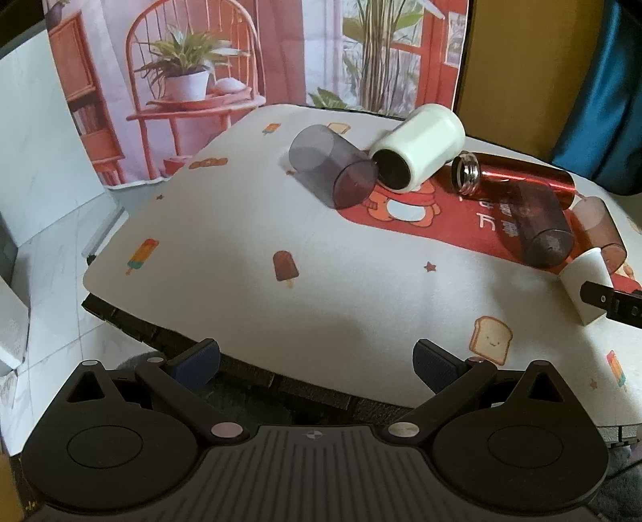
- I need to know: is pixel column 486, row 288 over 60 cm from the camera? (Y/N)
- N
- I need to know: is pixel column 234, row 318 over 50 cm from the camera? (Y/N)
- N
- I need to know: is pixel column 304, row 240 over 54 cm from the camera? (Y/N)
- N
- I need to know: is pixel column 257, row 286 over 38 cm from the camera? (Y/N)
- N
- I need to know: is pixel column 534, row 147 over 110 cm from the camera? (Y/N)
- N
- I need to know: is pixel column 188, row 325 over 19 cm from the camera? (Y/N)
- Y
